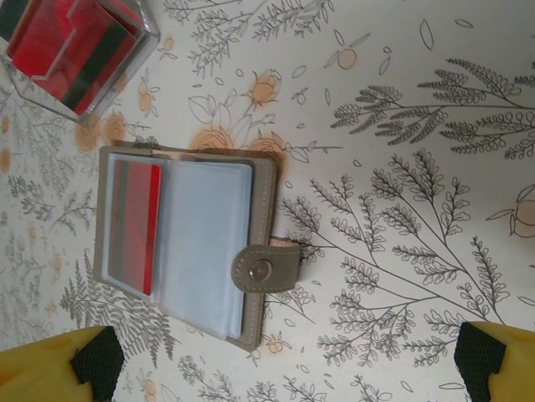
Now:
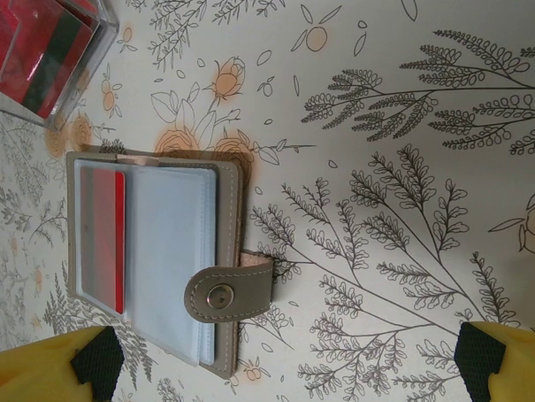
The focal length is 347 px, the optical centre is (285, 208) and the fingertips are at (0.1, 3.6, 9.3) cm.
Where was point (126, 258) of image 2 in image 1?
[156, 244]
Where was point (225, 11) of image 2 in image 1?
[265, 30]
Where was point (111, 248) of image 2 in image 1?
[143, 235]
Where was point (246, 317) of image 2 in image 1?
[276, 293]
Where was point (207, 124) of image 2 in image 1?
[243, 126]
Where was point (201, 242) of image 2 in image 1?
[235, 228]
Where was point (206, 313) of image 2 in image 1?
[248, 284]
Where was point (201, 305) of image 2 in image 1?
[244, 276]
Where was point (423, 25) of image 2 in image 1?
[437, 54]
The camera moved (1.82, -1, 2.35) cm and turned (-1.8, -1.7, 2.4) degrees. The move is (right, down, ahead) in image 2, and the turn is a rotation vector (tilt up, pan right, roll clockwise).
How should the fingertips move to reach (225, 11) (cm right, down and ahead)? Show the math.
In image 1: (265, 30)
Lens distortion: small
Corrected for the turn = (265, 30) rotated by (1.8, 1.7, -2.4) degrees = (267, 17)
Shift in x = 267 − 225 = 42 px
Pixels from centre = 267 − 285 = -18 px
Depth = (focal length × move right − pixels from centre × move ahead) / shift = (347 × 1.82 − (-18) × 2.35) / 42 = (631.54 − (-42.3)) / 42 = 673.84 / 42 = 16.0 cm
Right of the camera = (x − centre x) × depth / focal length = (225 − 285) × 16.0 / 347 = -2.8 cm
Down from the camera = (y − centre y) × depth / focal length = (11 − 208) × 16.0 / 347 = -9.1 cm
From the fingertips = (right, down, depth) − fingertips = (-2.8, -9.1, 16.0) − (0.1, 3.6, 9.3) = (-2.9, -12.7, 6.7) cm
Would the fingertips close on that exact spot? no
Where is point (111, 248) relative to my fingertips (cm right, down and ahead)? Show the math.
In image 1: (143, 235)
Lens distortion: small
Corrected for the turn = (143, 235) rotated by (1.8, 1.7, -2.4) degrees = (156, 229)
Shift in x = 156 − 111 = 45 px
Pixels from centre = 156 − 285 = -129 px
Depth = (focal length × move right − pixels from centre × move ahead) / shift = (347 × 1.82 − (-129) × 2.35) / 45 = (631.54 − (-303.15)) / 45 = 934.69 / 45 = 20.8 cm
Right of the camera = (x − centre x) × depth / focal length = (111 − 285) × 20.8 / 347 = -10.4 cm
Down from the camera = (y − centre y) × depth / focal length = (248 − 208) × 20.8 / 347 = 2.4 cm
From the fingertips = (right, down, depth) − fingertips = (-10.4, 2.4, 20.8) − (0.1, 3.6, 9.3) = (-10.5, -1.2, 11.5) cm
Would the fingertips close on that exact spot? no
